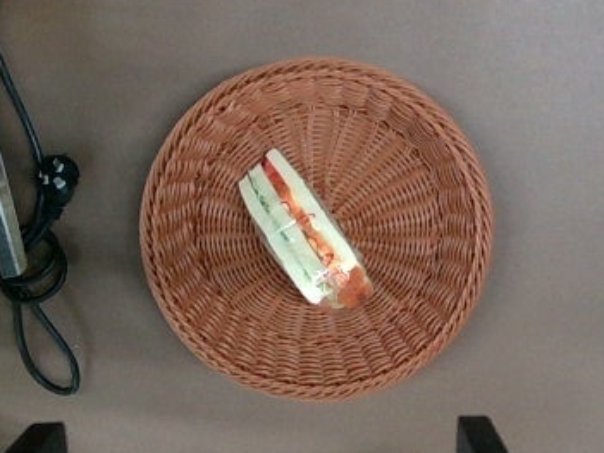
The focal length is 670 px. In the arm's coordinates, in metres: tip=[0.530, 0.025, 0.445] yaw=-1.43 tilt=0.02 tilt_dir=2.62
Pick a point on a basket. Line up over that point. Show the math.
Basket: at (207, 300)
Spot straight below the gripper: (337, 178)
Offset right in the picture ≈ -0.117 m
Offset up in the picture ≈ -0.107 m
Picture right, in the arm's axes = (cos(yaw), sin(yaw)) = (cos(-1.43), sin(-1.43)) = (0.140, -0.990)
Picture up, in the arm's axes = (-sin(yaw), cos(yaw)) = (0.990, 0.140)
Move = offset right × picture right + offset up × picture up = -0.117 × (0.140, -0.990) + (-0.107) × (0.990, 0.140) = (-0.122, 0.101) m
New position = tip + move = (0.530, 0.025) + (-0.122, 0.101) = (0.408, 0.126) m
Distance to move = √((-0.122)² + 0.101²) = 0.158 m
Lined up before moving (within 0.02 m)? 0.158 ≥ 0.02, so no
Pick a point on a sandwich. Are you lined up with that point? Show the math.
Sandwich: at (302, 235)
Spot straight below the gripper: (337, 178)
Offset right in the picture ≈ -0.026 m
Offset up in the picture ≈ -0.033 m
Picture right, in the arm's axes = (cos(yaw), sin(yaw)) = (cos(-1.43), sin(-1.43)) = (0.140, -0.990)
Picture up, in the arm's axes = (-sin(yaw), cos(yaw)) = (0.990, 0.140)
Move = offset right × picture right + offset up × picture up = -0.026 × (0.140, -0.990) + (-0.033) × (0.990, 0.140) = (-0.036, 0.021) m
New position = tip + move = (0.530, 0.025) + (-0.036, 0.021) = (0.494, 0.046) m
Distance to move = √((-0.036)² + 0.021²) = 0.042 m
Lined up (within 0.02 m)? 0.042 ≥ 0.02, so no
